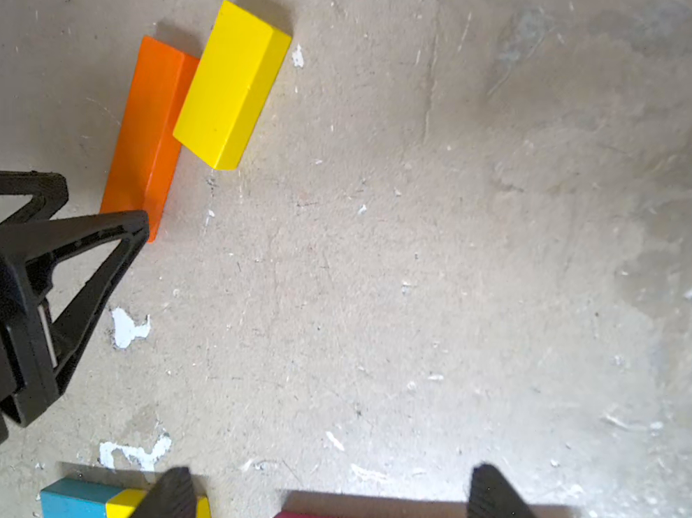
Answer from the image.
1. What size is the yellow block near <247, 47> along its longest edge? Spell it out.
Two inches.
